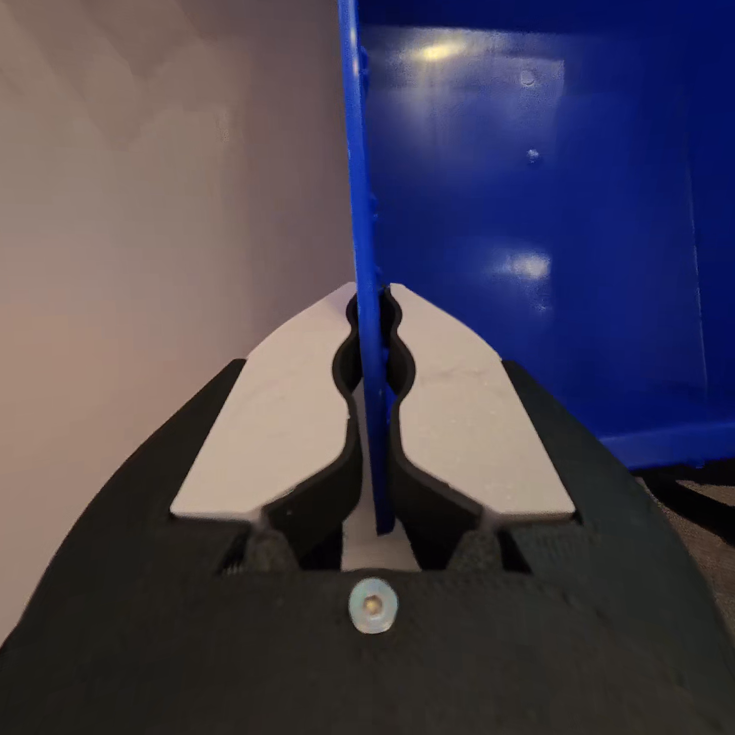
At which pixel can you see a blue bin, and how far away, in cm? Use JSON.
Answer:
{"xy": [572, 207], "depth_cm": 20.7}

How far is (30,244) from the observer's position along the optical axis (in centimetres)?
18.1

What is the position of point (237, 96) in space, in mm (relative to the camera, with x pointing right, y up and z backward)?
(-63, 133, -184)

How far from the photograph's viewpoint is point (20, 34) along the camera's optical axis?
172 mm

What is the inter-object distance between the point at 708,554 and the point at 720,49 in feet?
4.133

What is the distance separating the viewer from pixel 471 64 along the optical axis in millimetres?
193

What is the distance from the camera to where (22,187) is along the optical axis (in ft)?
0.584

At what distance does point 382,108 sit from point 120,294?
0.511 feet

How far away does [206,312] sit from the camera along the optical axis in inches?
7.57

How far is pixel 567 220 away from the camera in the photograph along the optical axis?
0.207m

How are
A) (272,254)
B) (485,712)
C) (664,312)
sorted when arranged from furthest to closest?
(664,312) → (272,254) → (485,712)

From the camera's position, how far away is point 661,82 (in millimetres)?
205

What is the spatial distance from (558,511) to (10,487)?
227 mm

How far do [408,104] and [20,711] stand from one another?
9.13 inches

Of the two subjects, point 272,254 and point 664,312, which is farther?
point 664,312

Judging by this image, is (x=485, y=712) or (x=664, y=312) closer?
(x=485, y=712)

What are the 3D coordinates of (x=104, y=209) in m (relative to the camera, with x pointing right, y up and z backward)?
(-0.122, 0.075, -0.183)

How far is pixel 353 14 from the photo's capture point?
99 millimetres
